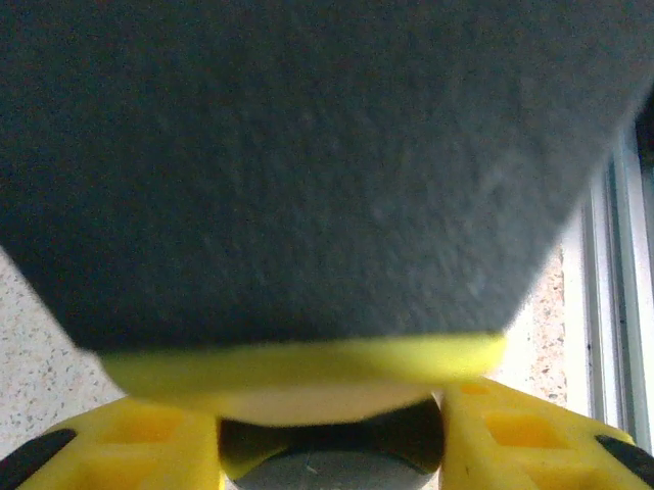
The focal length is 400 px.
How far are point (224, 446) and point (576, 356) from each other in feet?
0.754

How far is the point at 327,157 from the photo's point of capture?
3.0cm

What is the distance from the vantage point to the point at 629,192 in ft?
0.845

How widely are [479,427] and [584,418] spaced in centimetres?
1.9

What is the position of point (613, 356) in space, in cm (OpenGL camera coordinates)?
(16.9, -6.6, -23.2)

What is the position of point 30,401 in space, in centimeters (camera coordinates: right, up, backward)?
(-18.3, -9.7, -24.2)

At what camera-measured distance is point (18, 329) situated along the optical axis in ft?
0.841

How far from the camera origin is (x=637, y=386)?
0.225m

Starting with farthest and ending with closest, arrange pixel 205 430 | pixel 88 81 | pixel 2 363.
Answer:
pixel 2 363, pixel 205 430, pixel 88 81

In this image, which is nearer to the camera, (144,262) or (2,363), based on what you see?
(144,262)

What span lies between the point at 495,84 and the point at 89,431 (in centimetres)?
7.3

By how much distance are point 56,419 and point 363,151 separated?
0.289 meters

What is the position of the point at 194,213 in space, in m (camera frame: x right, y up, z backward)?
(-0.010, 0.002, -0.031)

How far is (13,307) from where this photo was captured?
261mm

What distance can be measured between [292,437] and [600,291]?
24.6 cm

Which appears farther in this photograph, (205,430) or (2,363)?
(2,363)

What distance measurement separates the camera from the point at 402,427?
0.075 metres

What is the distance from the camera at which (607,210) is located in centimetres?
26.3

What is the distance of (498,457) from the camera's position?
5.5 centimetres

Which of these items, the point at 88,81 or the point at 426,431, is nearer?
the point at 88,81

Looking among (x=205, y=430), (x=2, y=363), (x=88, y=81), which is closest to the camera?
(x=88, y=81)

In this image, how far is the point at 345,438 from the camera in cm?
7.1

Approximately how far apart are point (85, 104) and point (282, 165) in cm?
1.4
